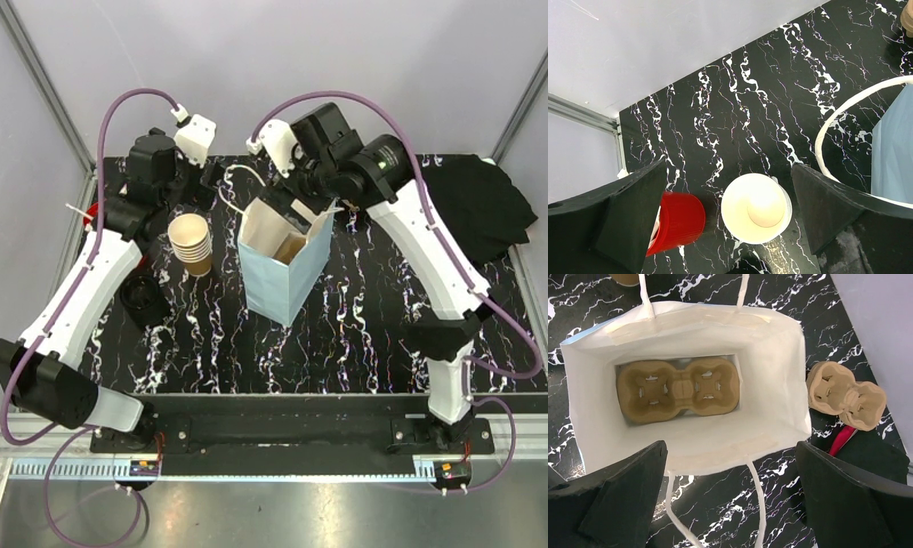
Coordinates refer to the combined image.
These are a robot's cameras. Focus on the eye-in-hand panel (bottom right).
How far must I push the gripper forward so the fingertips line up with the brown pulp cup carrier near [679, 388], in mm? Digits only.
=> 211
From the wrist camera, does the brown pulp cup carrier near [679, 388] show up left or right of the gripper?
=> left
